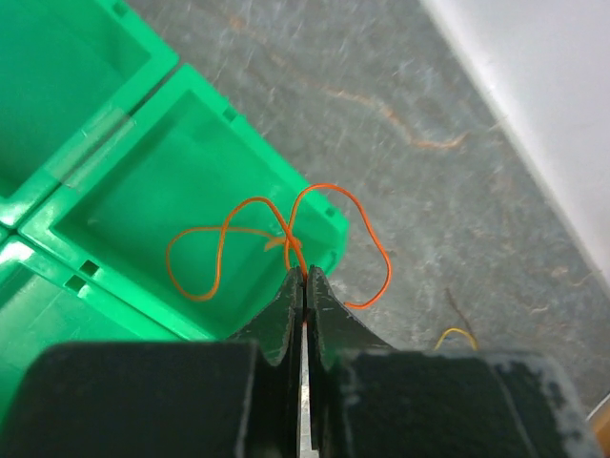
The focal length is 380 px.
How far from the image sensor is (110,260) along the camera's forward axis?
214 millimetres

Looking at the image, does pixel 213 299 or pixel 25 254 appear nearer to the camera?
pixel 25 254

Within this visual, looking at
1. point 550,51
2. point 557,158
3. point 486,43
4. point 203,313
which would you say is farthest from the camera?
point 557,158

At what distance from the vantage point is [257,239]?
0.308 meters

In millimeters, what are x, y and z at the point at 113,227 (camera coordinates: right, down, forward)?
(-137, -2, 258)

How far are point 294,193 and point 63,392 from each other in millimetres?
215

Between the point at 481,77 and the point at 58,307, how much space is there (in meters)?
0.464

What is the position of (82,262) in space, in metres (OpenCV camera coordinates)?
(-0.113, 0.016, 0.183)

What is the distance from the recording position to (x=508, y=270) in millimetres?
467

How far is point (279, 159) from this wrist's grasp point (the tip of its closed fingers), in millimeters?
105

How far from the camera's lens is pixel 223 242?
0.295m

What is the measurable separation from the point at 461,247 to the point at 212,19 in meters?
0.337

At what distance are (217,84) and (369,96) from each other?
144mm

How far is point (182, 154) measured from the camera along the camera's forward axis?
0.276 metres

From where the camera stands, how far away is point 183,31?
275mm

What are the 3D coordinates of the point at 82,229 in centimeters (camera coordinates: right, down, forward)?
(-15.2, 0.0, 24.6)

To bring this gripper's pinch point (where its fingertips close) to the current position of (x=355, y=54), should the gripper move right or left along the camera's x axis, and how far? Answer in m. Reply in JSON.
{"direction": "right", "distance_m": 0.044}

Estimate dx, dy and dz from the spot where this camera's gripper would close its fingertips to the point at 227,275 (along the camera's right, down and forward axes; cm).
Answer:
(-6.4, 1.7, 14.9)

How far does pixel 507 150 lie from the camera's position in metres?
0.453

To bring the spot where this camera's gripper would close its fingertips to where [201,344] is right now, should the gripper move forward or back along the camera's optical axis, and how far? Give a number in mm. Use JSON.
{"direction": "back", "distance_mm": 115}

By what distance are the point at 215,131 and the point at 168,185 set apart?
67 millimetres

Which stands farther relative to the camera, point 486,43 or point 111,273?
point 486,43

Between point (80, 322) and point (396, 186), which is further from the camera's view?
point (396, 186)

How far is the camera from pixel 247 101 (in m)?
0.300

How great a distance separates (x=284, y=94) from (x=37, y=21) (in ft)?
0.559

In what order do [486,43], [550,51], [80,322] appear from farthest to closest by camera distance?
[486,43] → [550,51] → [80,322]

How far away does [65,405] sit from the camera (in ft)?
0.100
